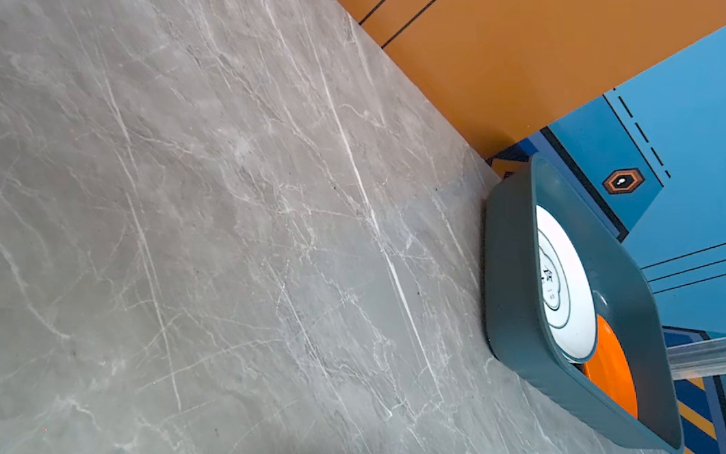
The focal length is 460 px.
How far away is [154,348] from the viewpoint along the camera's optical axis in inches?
9.38

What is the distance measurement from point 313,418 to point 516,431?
0.259 meters

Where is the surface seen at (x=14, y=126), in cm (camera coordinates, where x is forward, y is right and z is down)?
(22.8, -18.0, -4.8)

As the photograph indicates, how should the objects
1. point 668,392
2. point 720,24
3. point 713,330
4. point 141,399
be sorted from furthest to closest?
point 713,330, point 668,392, point 720,24, point 141,399

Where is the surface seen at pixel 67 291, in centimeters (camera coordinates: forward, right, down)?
(21.8, -14.8, 3.0)

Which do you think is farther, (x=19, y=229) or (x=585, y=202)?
(x=585, y=202)

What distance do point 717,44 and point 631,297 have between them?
0.338 metres

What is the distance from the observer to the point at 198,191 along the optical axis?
293mm

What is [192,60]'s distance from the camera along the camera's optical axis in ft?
1.074

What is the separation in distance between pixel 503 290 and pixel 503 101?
0.226 m

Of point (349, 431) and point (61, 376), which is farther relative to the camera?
point (349, 431)

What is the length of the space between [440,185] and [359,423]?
27.4 cm

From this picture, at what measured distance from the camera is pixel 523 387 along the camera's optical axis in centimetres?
49.9

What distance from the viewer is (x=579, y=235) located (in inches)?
25.39

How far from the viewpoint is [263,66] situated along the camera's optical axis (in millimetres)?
379

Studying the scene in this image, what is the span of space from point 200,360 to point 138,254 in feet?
0.217

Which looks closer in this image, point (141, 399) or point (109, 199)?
point (141, 399)

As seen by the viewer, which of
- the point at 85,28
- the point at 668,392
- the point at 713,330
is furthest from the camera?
the point at 713,330

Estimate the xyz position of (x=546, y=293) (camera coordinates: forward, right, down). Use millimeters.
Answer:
(537, 206, 73)

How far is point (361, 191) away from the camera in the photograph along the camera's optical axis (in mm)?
414

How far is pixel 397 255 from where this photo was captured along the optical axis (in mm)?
421

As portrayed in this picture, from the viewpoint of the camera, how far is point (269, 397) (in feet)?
0.907

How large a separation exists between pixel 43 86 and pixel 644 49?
540 millimetres
